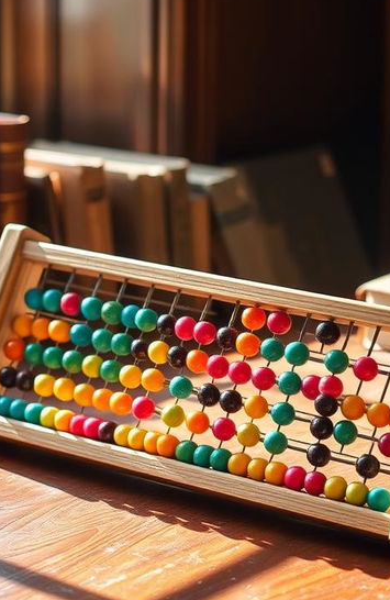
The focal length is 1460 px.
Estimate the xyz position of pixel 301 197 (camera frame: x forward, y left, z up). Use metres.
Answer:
(2.43, -0.18, 0.17)

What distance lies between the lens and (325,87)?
8.76ft

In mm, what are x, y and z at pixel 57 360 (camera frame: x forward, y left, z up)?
(1407, 132, -59)

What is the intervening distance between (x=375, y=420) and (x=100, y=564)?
26 centimetres

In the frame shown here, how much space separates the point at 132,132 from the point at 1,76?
0.79 feet

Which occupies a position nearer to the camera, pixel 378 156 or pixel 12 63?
pixel 12 63

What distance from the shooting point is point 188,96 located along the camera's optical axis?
7.59ft

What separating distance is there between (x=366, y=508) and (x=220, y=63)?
130cm

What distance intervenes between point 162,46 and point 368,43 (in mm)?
619

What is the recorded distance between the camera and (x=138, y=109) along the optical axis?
2321 mm

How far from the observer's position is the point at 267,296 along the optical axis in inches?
50.5

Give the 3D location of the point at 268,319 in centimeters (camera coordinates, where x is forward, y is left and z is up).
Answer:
(131, -7, -2)

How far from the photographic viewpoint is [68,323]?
57.4 inches

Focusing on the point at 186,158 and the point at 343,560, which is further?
the point at 186,158

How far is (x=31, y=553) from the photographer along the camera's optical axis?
1206 mm

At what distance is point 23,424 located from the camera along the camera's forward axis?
1403 mm

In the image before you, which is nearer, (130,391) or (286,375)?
(286,375)

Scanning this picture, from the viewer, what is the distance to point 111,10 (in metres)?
2.30

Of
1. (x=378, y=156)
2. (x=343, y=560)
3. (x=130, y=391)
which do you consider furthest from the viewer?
(x=378, y=156)

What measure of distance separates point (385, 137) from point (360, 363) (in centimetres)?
146

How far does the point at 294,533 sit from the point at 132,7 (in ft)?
4.00

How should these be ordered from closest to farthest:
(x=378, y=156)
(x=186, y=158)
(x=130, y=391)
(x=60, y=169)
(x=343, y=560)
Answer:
(x=343, y=560) → (x=130, y=391) → (x=60, y=169) → (x=186, y=158) → (x=378, y=156)

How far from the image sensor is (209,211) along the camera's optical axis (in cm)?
213
